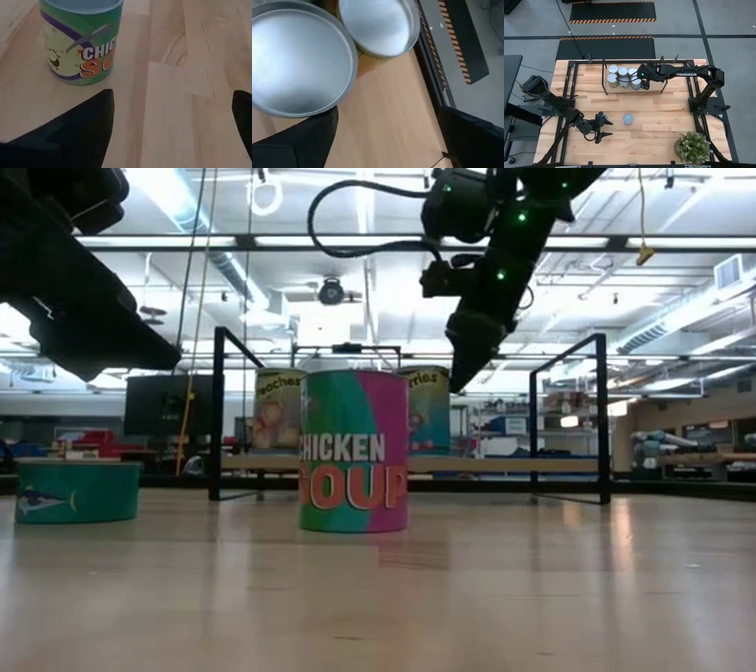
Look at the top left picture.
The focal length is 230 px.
Centering the claw on the soup can at (80, 23) means moving it 63 millimetres left and 28 millimetres up.
The remaining forward travel before the fingers are even with the soup can at (80, 23) is 60 millimetres.
